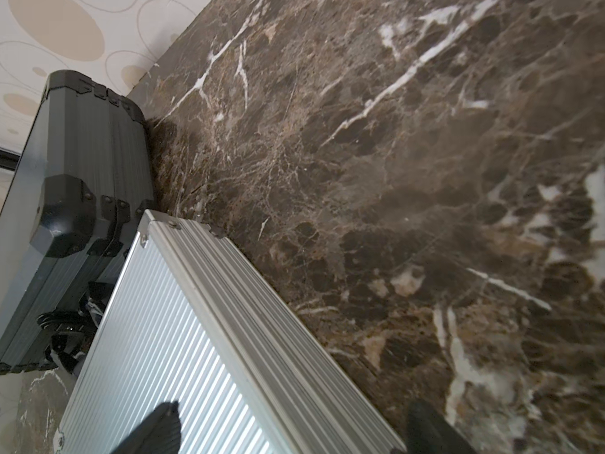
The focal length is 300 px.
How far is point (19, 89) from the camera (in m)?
0.519
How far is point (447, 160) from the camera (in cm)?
14.4
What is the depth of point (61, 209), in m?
0.245
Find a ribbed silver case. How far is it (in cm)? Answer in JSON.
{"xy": [288, 442], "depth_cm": 10.3}
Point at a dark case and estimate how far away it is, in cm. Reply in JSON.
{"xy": [79, 197], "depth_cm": 25.6}
